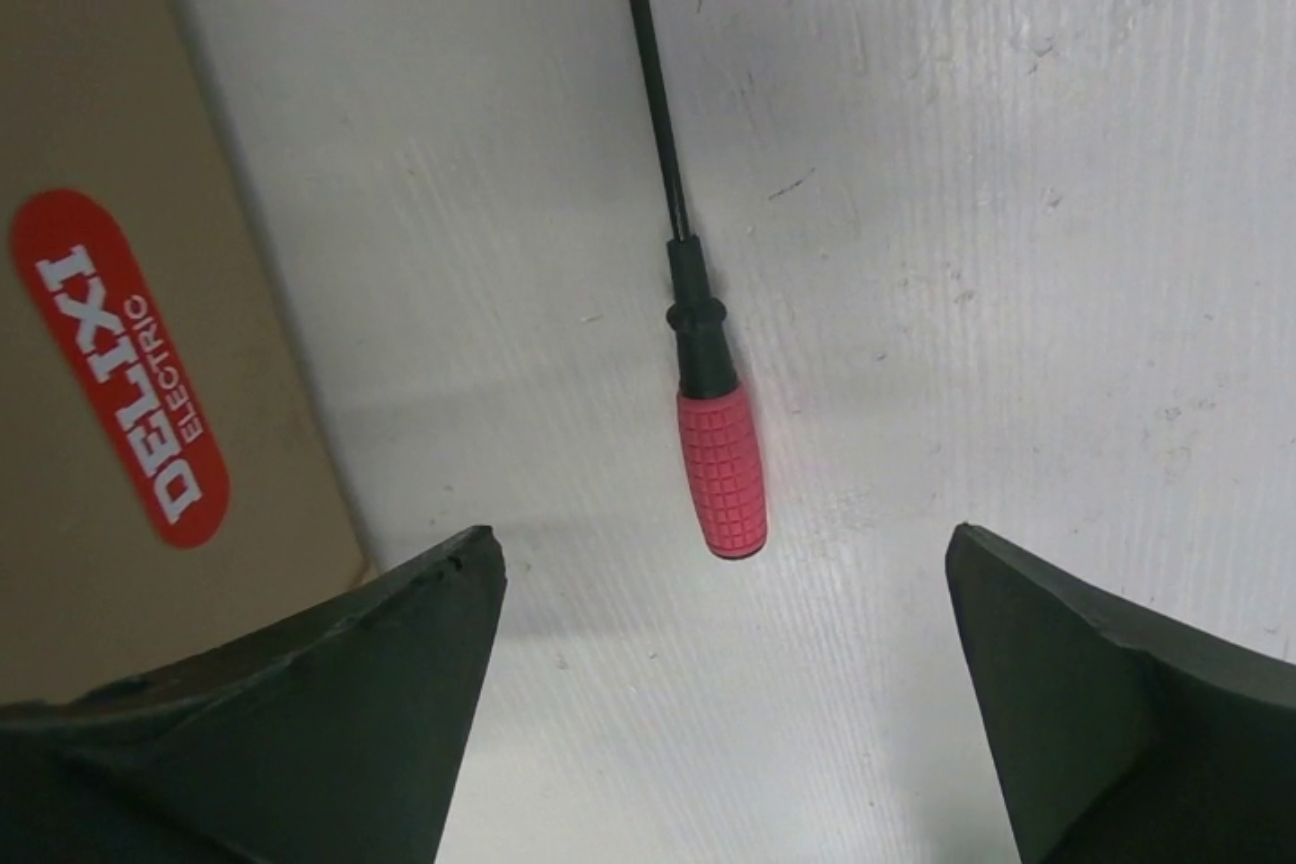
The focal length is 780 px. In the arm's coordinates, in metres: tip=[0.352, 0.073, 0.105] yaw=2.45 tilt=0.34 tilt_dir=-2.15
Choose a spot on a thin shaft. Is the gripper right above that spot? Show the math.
Thin shaft: at (650, 81)
Spot straight below the gripper: (740, 360)
Error right in the picture ≈ -0.022 m
Error up in the picture ≈ 0.070 m
Picture right, in the arm's axes = (cos(yaw), sin(yaw)) = (cos(2.45), sin(2.45)) = (-0.770, 0.638)
Picture up, in the arm's axes = (-sin(yaw), cos(yaw)) = (-0.638, -0.770)
Move = error right * picture right + error up * picture up = -0.022 * (-0.770, 0.638) + 0.070 * (-0.638, -0.770) = (-0.028, -0.068) m
New position = tip + move = (0.352, 0.073) + (-0.028, -0.068) = (0.324, 0.005) m
Distance to move = sqrt((-0.028)^2 + (-0.068)^2) = 0.074 m
Lined up (within 0.02 m)? 0.074 >= 0.02, so no
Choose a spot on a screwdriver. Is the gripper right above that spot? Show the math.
Screwdriver: at (719, 440)
Spot straight below the gripper: (740, 360)
Error right in the picture ≈ -0.006 m
Error up in the picture ≈ -0.019 m
Picture right, in the arm's axes = (cos(yaw), sin(yaw)) = (cos(2.45), sin(2.45)) = (-0.770, 0.638)
Picture up, in the arm's axes = (-sin(yaw), cos(yaw)) = (-0.638, -0.770)
Move = error right * picture right + error up * picture up = -0.006 * (-0.770, 0.638) + (-0.019) * (-0.638, -0.770) = (0.017, 0.011) m
New position = tip + move = (0.352, 0.073) + (0.017, 0.011) = (0.369, 0.084) m
Distance to move = sqrt(0.017^2 + 0.011^2) = 0.02025 m
Lined up (within 0.02 m)? 0.02025 >= 0.02, so no
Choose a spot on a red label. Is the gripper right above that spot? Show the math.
Red label: at (78, 269)
Spot straight below the gripper: (740, 360)
Error right in the picture ≈ -0.121 m
Error up in the picture ≈ 0.046 m
Picture right, in the arm's axes = (cos(yaw), sin(yaw)) = (cos(2.45), sin(2.45)) = (-0.770, 0.638)
Picture up, in the arm's axes = (-sin(yaw), cos(yaw)) = (-0.638, -0.770)
Move = error right * picture right + error up * picture up = -0.121 * (-0.770, 0.638) + 0.046 * (-0.638, -0.770) = (0.064, -0.113) m
New position = tip + move = (0.352, 0.073) + (0.064, -0.113) = (0.416, -0.040) m
Distance to move = sqrt(0.064^2 + (-0.113)^2) = 0.130 m
Lined up (within 0.02 m)? 0.130 >= 0.02, so no
